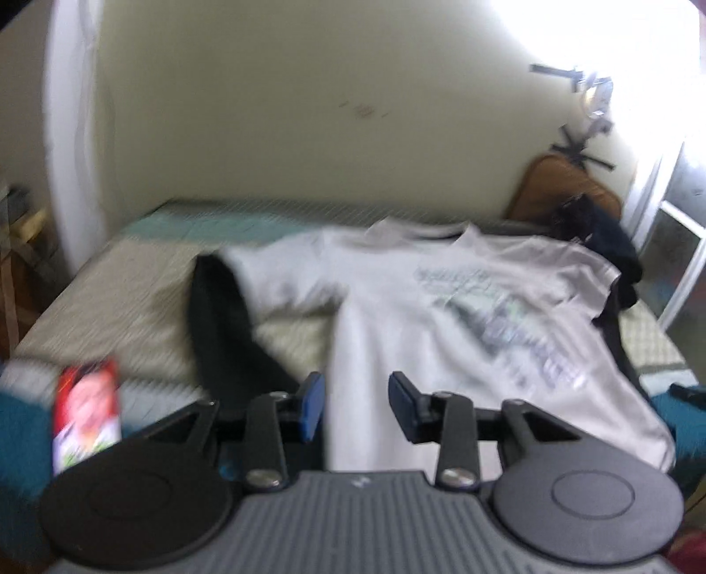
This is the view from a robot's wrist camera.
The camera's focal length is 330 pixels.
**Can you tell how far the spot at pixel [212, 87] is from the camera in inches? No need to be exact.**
19 inches or so.

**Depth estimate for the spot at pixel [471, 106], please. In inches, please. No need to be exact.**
Maybe 22 inches.

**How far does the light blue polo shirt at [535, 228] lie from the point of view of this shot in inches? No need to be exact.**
This photo doesn't show any light blue polo shirt.

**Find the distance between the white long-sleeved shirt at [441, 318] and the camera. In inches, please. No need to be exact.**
Roughly 16 inches from the viewpoint.

